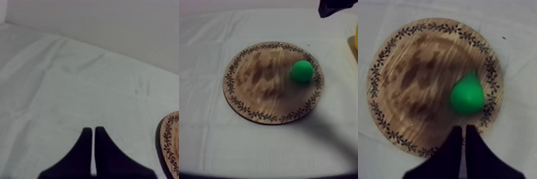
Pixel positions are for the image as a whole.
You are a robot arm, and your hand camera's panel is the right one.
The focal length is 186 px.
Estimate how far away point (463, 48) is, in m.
0.39
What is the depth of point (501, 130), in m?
0.38
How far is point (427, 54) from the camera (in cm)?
39.0
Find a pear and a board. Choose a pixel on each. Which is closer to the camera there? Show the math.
Pear: pixel (467, 95), depth ~ 32.8 cm
Board: pixel (408, 71), depth ~ 38.7 cm
Compare the depths: 32.8 < 38.7
Closer to the camera: pear
